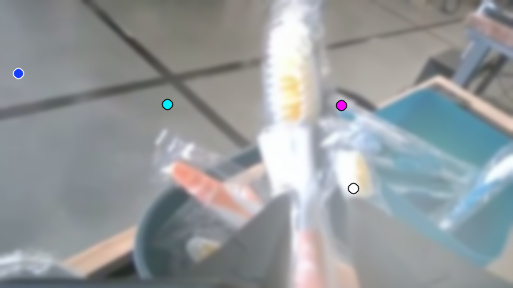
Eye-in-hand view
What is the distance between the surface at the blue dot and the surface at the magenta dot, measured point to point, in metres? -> Roughly 1.878 metres
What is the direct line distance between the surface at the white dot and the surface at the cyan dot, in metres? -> Roughly 1.684 metres
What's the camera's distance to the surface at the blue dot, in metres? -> Roughly 1.682 metres
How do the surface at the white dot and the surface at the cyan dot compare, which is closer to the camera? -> The surface at the white dot
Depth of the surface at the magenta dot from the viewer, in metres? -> Roughly 0.228 metres
